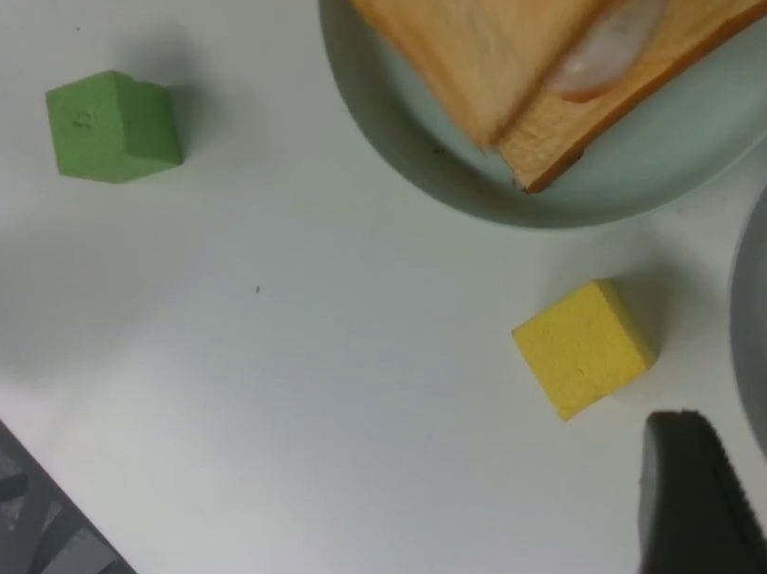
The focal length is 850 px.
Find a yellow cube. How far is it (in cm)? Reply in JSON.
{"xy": [584, 345], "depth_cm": 28.4}
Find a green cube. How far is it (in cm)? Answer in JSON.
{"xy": [113, 125], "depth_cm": 33.9}
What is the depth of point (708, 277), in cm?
30.6
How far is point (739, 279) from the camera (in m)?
0.285
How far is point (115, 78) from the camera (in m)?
0.341
